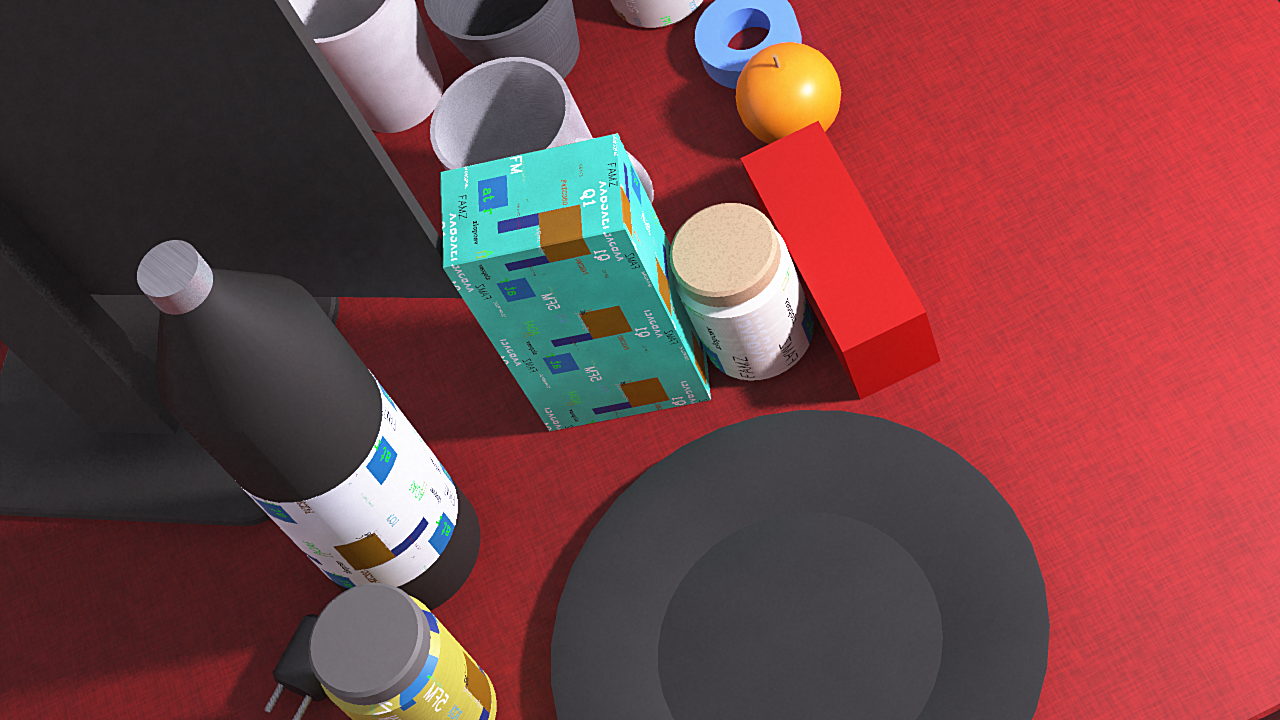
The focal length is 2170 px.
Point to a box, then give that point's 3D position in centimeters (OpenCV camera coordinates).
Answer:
[573,282], at (-3.4, -4.0, 112.0)

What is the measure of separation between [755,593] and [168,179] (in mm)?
376

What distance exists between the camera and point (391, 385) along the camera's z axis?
4.264ft

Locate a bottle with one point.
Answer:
(305, 427)

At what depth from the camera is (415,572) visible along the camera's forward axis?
1.181 metres

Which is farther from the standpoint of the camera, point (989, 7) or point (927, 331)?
point (989, 7)

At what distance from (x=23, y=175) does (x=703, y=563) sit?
16.22 inches

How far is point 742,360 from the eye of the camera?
47.62 inches

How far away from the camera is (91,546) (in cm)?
130.0

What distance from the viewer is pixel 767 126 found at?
1.272 meters

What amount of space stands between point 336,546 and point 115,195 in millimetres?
214

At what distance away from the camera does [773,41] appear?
4.348 feet

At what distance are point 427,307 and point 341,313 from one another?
0.185 ft

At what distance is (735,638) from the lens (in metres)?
1.158

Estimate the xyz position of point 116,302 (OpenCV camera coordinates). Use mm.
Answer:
(-331, -36, 1373)

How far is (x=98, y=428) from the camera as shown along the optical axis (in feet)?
4.339

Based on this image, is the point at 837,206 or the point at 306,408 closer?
the point at 306,408

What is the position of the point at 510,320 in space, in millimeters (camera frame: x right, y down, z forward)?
(-68, -21, 1148)

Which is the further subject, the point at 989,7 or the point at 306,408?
the point at 989,7
